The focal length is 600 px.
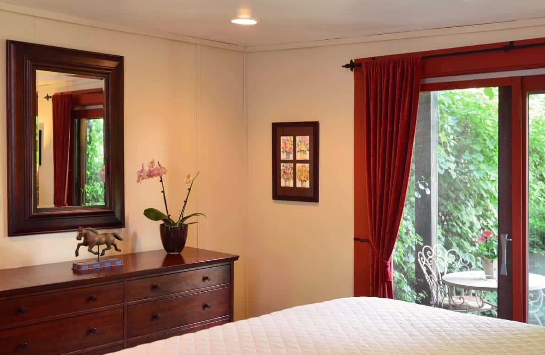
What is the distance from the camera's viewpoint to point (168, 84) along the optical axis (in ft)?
14.2

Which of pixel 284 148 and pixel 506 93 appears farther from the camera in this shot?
pixel 284 148

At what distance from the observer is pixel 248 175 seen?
193 inches

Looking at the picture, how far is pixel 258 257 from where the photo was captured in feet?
16.0

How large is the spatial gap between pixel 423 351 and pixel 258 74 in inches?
120

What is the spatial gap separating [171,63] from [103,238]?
1447 millimetres

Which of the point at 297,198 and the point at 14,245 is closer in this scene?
the point at 14,245

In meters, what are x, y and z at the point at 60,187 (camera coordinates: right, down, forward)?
(-1.31, 0.06, 3.69)

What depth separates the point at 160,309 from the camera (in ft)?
11.8

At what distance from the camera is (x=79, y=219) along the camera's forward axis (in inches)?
149

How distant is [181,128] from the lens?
14.5 feet

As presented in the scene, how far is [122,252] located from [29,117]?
43.2 inches

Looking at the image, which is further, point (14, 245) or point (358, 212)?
point (358, 212)

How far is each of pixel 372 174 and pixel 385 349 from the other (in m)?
2.05

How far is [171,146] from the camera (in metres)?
4.37

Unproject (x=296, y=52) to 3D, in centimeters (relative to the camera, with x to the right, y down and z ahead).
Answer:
(18, -95, 462)

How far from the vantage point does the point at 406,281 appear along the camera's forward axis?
4.21 metres

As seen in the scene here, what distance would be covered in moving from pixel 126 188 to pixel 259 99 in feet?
4.45

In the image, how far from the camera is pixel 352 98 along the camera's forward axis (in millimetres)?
4359

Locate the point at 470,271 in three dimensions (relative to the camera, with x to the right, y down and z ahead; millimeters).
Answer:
(1300, 618, 3956)

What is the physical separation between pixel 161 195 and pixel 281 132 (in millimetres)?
1063
